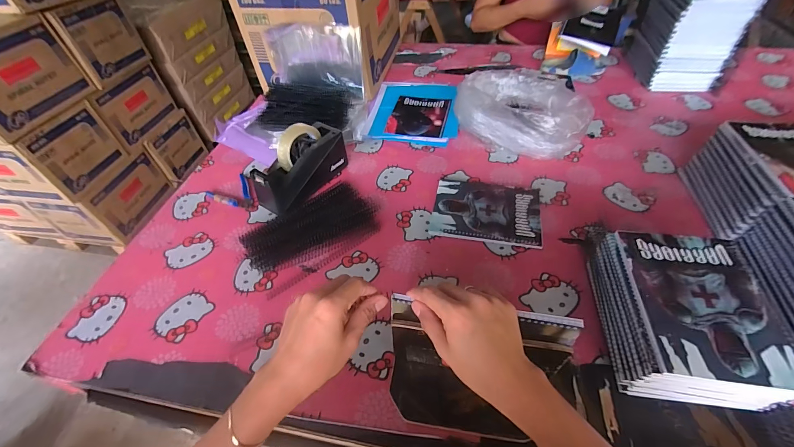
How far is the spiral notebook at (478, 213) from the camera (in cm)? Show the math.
Edges: (434, 205), (541, 219)
Physical span ≈ 20.7 cm
Span in pixels = √((541 − 434)² + (219 − 205)²) = 108 px
Focal length ≈ 340 px
Distance from the camera = focal length × physical span ÷ span in pixels = 340 × 20.7 ÷ 108 = 65.2 cm
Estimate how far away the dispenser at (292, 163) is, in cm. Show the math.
Edges: (256, 198), (341, 131)
Physical span ≈ 22.0 cm
Span in pixels = √((341 − 256)² + (198 − 131)²) = 108 px
Distance from the camera = focal length × physical span ÷ span in pixels = 340 × 22.0 ÷ 108 = 69.3 cm
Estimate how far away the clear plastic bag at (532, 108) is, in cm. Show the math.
Edges: (457, 88), (587, 129)
Physical span ≈ 31.9 cm
Span in pixels = √((587 − 457)² + (129 − 88)²) = 136 px
Distance from the camera = focal length × physical span ÷ span in pixels = 340 × 31.9 ÷ 136 = 79.8 cm
